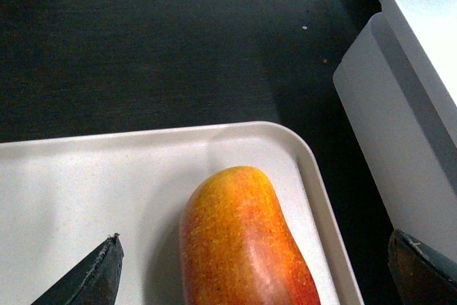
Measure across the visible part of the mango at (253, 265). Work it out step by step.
Physical span ≈ 5.3 cm
Edges: (182, 274), (304, 259)
Span in pixels = √((304 − 182)² + (274 − 259)²) = 123 px
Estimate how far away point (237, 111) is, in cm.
24.0
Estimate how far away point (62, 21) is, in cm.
25.9
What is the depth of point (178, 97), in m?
0.240
